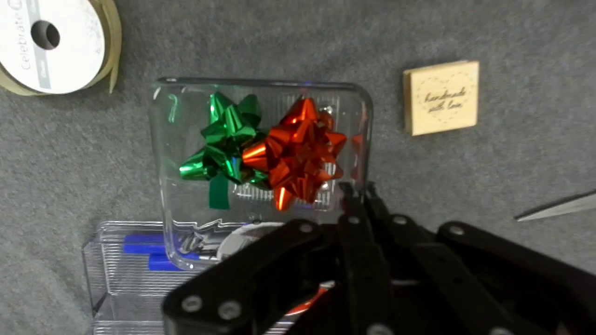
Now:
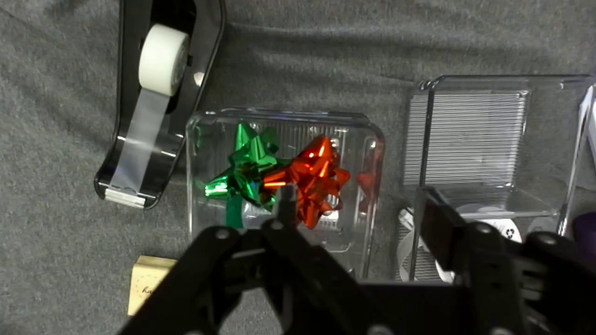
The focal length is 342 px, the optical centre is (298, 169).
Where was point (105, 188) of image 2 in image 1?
out of view
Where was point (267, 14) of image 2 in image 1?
out of view
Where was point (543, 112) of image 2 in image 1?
out of view
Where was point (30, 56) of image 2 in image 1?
out of view
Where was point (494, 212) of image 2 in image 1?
out of view
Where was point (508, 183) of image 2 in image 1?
out of view
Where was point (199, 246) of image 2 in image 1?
on the gripper
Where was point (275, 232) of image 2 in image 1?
on the gripper
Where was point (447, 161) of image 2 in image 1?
out of view
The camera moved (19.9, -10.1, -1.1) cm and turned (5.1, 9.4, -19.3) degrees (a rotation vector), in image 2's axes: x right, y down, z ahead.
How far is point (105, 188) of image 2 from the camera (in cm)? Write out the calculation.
Match in image 1: out of view, so can't triangulate
Depth by eye ≈ 23.0 cm
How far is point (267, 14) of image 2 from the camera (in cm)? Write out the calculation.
Match in image 1: out of view, so can't triangulate
Depth by eye ≈ 26.9 cm
